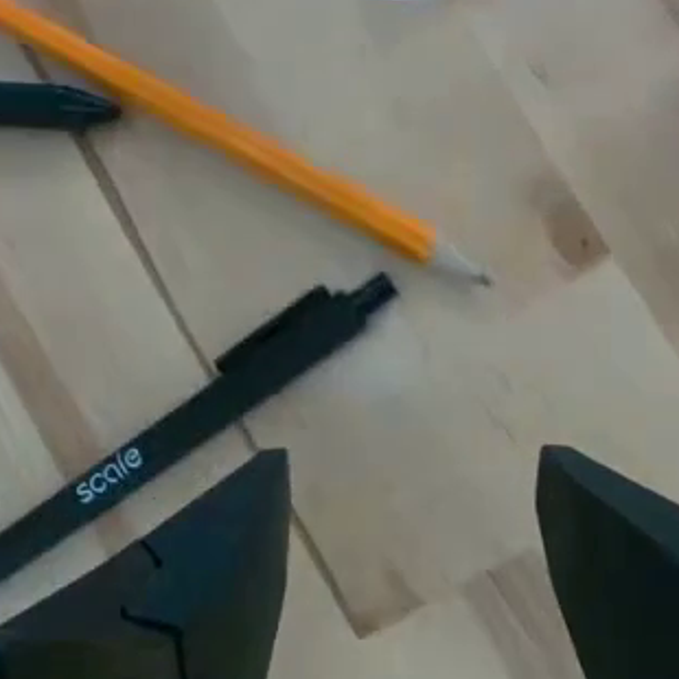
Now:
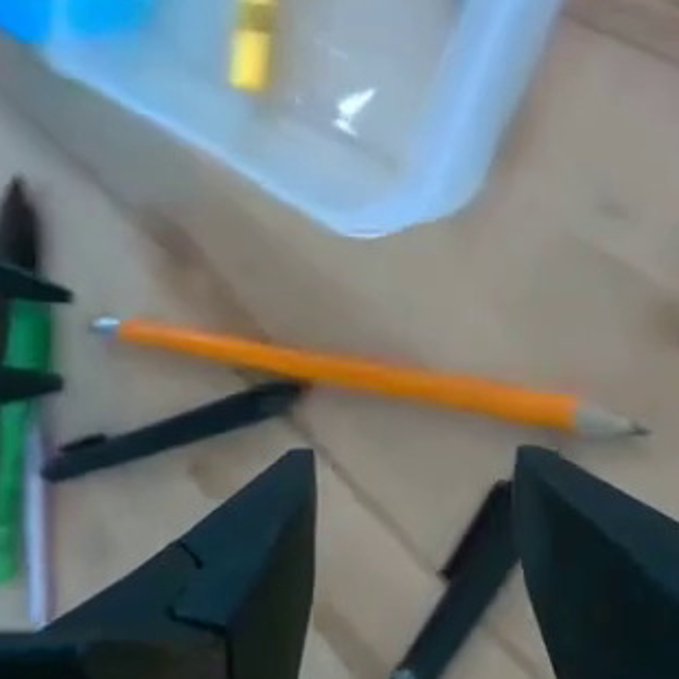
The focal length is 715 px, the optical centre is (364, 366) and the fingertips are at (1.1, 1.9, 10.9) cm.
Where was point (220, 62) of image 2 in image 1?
out of view
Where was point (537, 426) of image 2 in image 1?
[385, 244]
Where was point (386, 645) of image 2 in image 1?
[109, 417]
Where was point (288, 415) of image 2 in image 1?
[81, 133]
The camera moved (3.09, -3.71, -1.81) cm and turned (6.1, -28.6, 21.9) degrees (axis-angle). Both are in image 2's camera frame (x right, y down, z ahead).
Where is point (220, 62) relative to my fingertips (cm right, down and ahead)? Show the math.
Match in image 1: out of view, so can't triangulate
Depth ≈ 20.4 cm
Right of the camera = (x − centre x) × depth ÷ focal length = (220 − 364) × 20.4 ÷ 715 = -4.1 cm
Down from the camera = (y − centre y) × depth ÷ focal length = (62 − 366) × 20.4 ÷ 715 = -8.7 cm
From the fingertips = (right, down, depth) − fingertips = (-4.1, -8.7, 20.4) − (1.1, 1.9, 10.9) = (-5.2, -10.6, 9.5) cm
Between the fingers? no
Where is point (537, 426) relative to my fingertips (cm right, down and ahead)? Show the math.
Match in image 1: (385, 244)
Lens distortion: small
Corrected for the turn = (385, 244) rotated by (-6.1, 28.6, -21.9) degrees = (726, 237)
Shift in x = 726 − 537 = 189 px
Pixels from centre = 726 − 364 = 362 px
Depth = (focal length × move right − pixels from centre × move ahead) ÷ shift = (715 × 3.09 − 362 × (-1.81)) ÷ 189 = (2209.35 − (-655.22)) ÷ 189 = 2864.57 ÷ 189 = 15.2 cm
Right of the camera = (x − centre x) × depth ÷ focal length = (537 − 364) × 15.2 ÷ 715 = 3.7 cm
Down from the camera = (y − centre y) × depth ÷ focal length = (426 − 366) × 15.2 ÷ 715 = 1.3 cm
From the fingertips = (right, down, depth) − fingertips = (3.7, 1.3, 15.2) − (1.1, 1.9, 10.9) = (2.6, -0.6, 4.3) cm
Between the fingers? no
